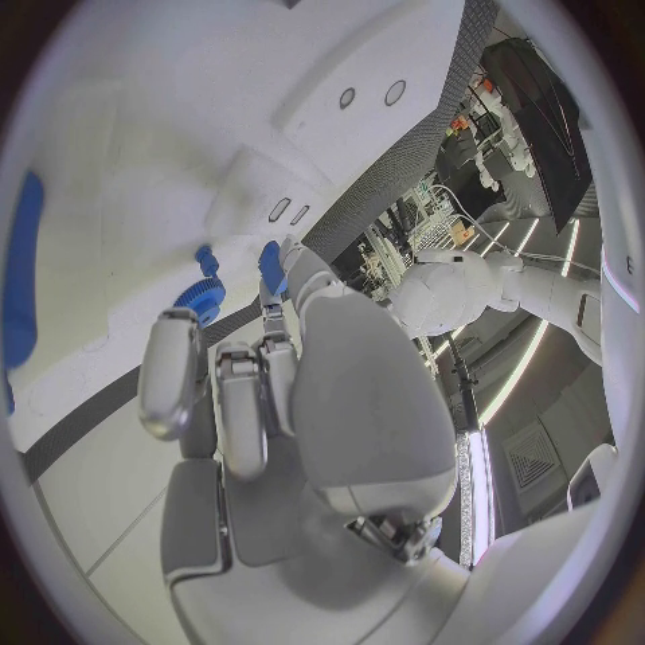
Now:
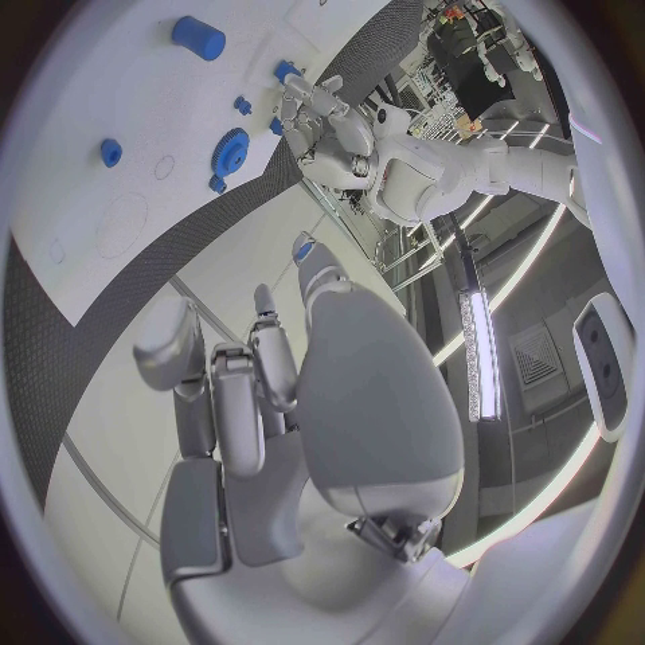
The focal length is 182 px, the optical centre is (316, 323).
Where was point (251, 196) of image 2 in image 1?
[239, 320]
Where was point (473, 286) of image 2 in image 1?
[472, 425]
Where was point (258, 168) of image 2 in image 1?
[245, 301]
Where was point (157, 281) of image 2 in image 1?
[118, 403]
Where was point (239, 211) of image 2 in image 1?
[223, 333]
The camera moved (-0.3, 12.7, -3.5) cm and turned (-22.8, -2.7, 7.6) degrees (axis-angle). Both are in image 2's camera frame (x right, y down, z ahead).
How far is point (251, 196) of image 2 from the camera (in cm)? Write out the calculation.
Match in image 1: (239, 320)
Lens distortion: too large to triangulate
Depth by eye ≈ 42.0 cm
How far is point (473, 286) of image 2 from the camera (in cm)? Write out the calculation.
Match in image 1: (472, 425)
Lens distortion: too large to triangulate
Depth by eye ≈ 53.6 cm
